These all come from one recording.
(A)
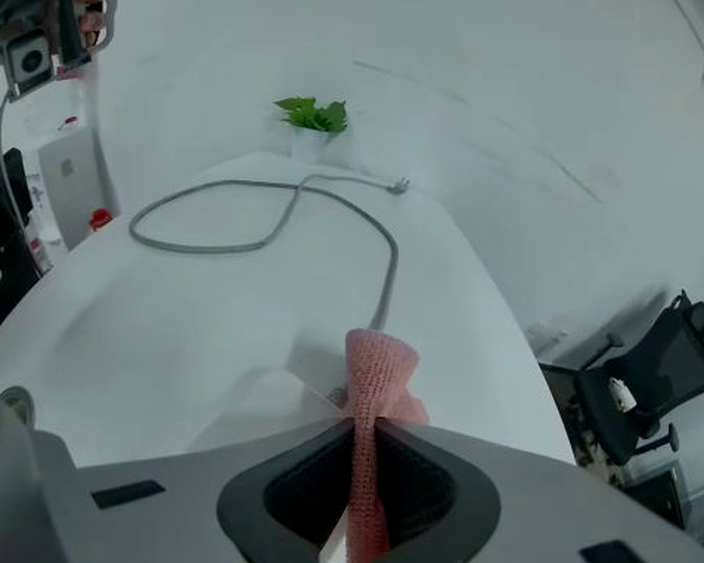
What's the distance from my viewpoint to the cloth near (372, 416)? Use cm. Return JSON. {"estimate_cm": 9.7}
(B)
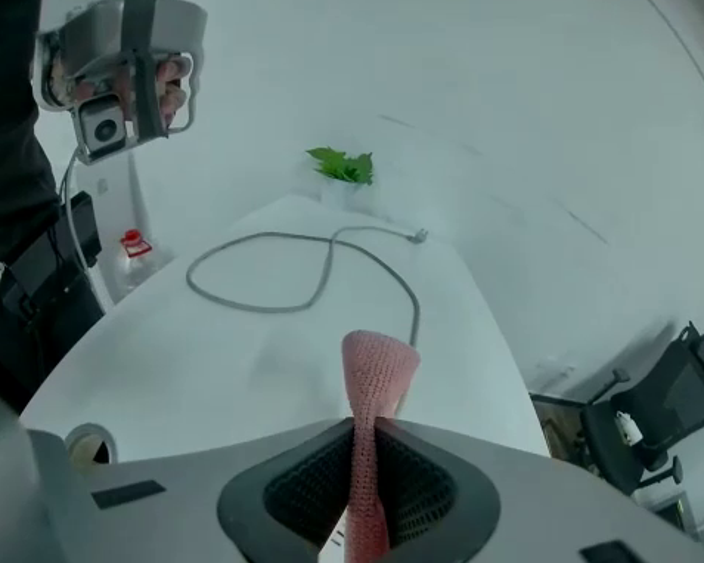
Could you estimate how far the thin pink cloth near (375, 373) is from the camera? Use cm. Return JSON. {"estimate_cm": 10.5}
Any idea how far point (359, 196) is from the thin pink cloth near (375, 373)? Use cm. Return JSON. {"estimate_cm": 67.2}
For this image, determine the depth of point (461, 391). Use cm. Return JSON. {"estimate_cm": 24.4}
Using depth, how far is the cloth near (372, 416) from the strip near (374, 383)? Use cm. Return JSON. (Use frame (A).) {"estimate_cm": 1.6}
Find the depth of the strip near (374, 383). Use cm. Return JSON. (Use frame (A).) {"estimate_cm": 10.6}
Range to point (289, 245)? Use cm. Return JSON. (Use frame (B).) {"estimate_cm": 42.8}
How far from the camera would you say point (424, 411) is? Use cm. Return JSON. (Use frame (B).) {"estimate_cm": 21.1}
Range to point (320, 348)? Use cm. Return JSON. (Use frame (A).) {"estimate_cm": 17.2}
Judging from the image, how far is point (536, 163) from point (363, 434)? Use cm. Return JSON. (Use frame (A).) {"estimate_cm": 88.2}
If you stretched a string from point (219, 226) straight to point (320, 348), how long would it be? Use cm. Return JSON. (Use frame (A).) {"estimate_cm": 21.2}
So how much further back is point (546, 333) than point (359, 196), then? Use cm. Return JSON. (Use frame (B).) {"estimate_cm": 16.2}
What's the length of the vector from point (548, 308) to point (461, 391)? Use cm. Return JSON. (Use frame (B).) {"estimate_cm": 92.1}
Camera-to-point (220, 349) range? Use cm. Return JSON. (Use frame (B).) {"estimate_cm": 21.7}
